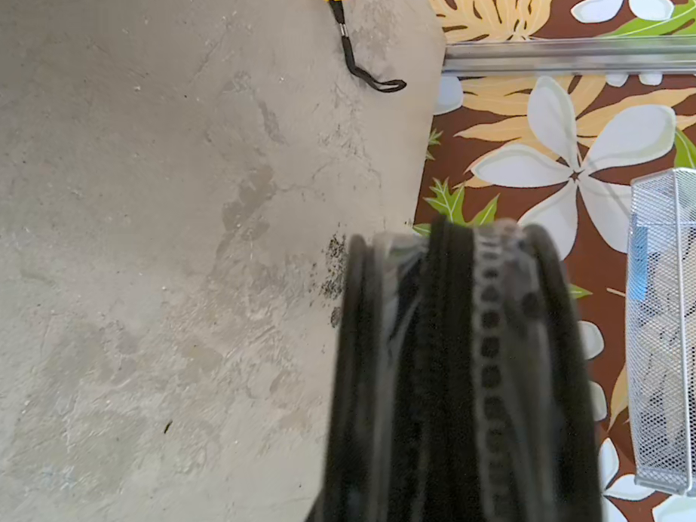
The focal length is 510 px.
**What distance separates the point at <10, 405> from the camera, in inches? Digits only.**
10.2

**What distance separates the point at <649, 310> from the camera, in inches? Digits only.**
19.0

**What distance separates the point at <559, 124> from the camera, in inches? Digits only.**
25.1

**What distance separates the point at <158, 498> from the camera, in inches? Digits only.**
13.3

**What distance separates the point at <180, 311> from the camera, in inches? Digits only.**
13.0

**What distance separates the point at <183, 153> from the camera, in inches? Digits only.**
12.5

